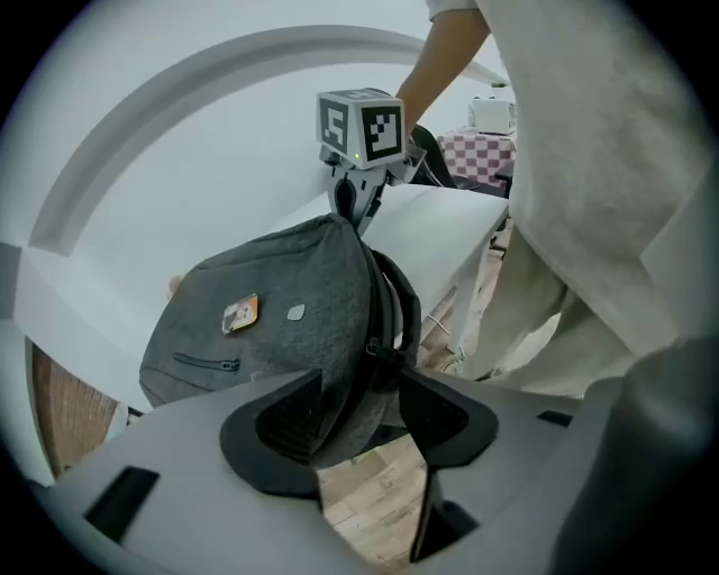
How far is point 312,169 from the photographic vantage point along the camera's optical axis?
0.691 metres

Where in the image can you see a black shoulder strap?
[411,308]

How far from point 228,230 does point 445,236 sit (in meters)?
0.792

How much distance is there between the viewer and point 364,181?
193 mm

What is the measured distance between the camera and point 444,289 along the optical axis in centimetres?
18.2

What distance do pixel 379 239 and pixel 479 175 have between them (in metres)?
1.399

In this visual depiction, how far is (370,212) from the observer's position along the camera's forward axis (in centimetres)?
22.7

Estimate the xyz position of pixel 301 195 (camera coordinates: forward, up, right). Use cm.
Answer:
(72.2, 43.5, -28.0)

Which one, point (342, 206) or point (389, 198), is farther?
point (389, 198)

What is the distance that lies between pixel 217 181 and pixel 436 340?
48.52 inches

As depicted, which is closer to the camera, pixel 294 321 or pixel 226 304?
pixel 294 321

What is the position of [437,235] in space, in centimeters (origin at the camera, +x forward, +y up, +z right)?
(23.3, 7.8, 11.4)

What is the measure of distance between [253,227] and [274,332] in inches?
28.21

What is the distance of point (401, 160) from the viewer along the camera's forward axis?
16.8cm

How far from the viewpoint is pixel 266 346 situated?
13.4 centimetres

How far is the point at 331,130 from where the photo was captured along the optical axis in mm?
141

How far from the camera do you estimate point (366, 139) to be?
0.129m

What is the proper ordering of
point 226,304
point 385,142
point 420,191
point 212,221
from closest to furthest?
point 385,142 < point 226,304 < point 420,191 < point 212,221
